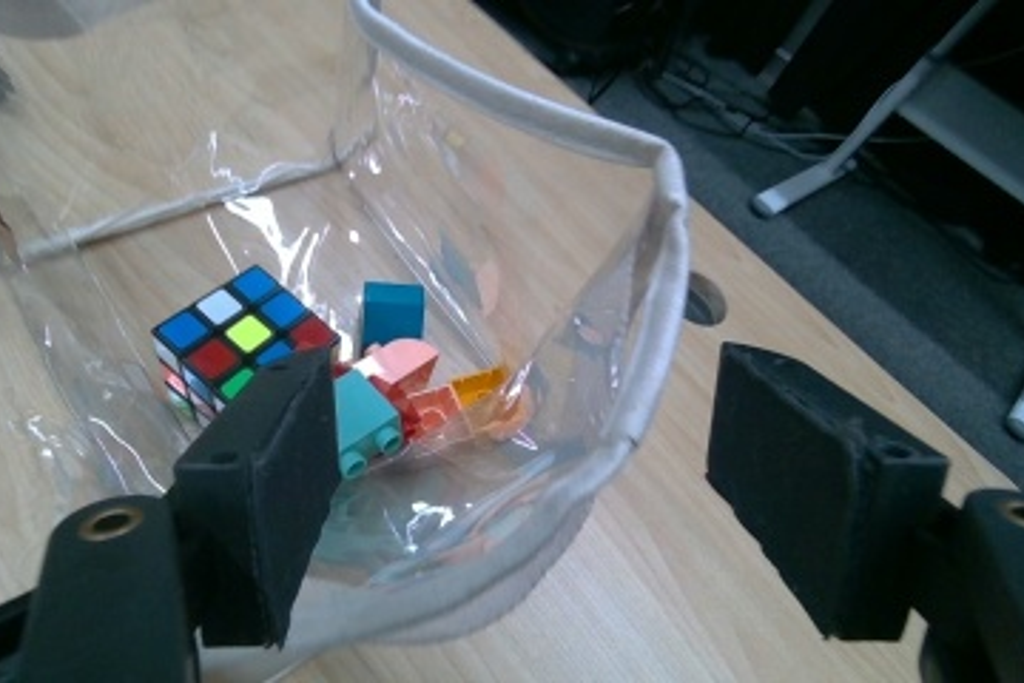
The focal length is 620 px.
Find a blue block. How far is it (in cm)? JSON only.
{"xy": [391, 314], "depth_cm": 32.1}
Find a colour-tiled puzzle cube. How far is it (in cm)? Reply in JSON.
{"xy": [243, 334], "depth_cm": 26.0}
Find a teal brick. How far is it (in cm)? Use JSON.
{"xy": [368, 419], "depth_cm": 25.8}
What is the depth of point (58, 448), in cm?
27.1
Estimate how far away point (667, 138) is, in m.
1.767
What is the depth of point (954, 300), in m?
1.702
